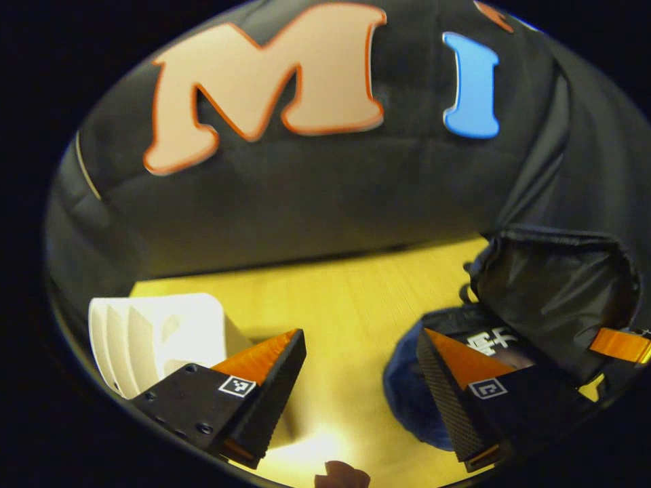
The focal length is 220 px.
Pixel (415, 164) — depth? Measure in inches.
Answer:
13.2 inches, roughly.
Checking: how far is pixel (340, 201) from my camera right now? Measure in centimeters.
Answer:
The camera is 36.5 centimeters from pixel (340, 201).
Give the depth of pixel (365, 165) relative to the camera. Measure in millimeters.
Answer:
323 millimeters or so.
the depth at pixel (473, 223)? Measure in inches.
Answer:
It's 18.7 inches away.
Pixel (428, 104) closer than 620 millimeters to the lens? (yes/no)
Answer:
yes
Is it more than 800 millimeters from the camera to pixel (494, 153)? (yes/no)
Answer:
no
